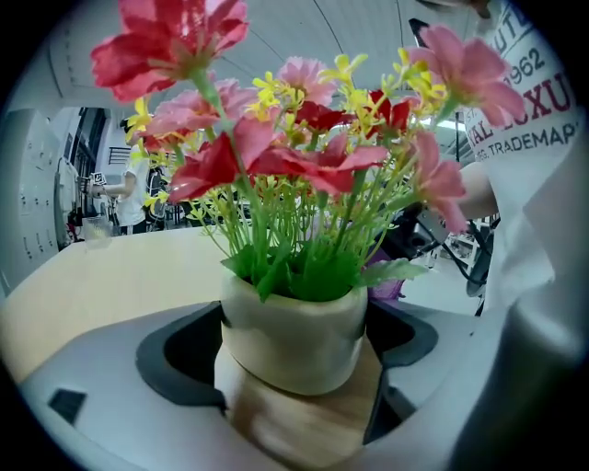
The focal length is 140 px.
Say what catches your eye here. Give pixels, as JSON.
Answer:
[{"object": "cream flower pot", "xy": [295, 338]}]

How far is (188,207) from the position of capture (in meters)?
1.687

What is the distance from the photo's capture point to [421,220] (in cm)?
14.0

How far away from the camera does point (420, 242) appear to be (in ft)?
0.474
